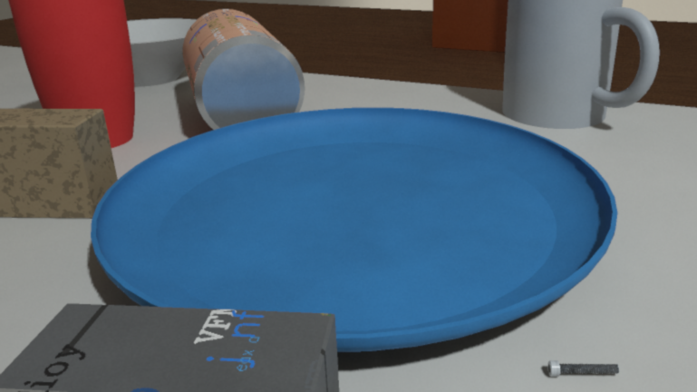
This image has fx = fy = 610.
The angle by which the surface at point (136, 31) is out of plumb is 39 deg.
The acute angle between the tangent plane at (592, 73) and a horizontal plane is 89 deg.
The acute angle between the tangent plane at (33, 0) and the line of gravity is 0 deg.
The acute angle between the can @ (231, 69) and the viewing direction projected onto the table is 16 deg.
